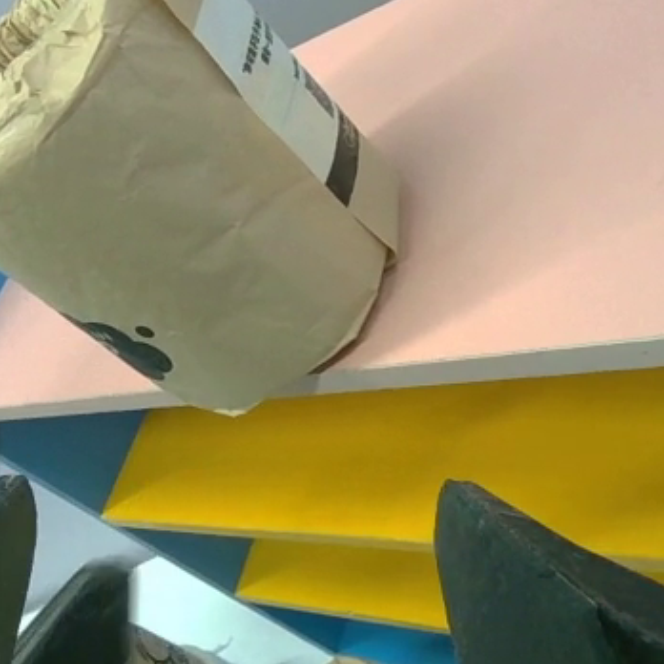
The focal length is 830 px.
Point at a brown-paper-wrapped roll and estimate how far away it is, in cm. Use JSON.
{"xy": [151, 168], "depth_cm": 20.9}
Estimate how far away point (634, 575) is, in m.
0.097
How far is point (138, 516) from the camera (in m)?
0.509
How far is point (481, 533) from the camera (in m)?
0.120
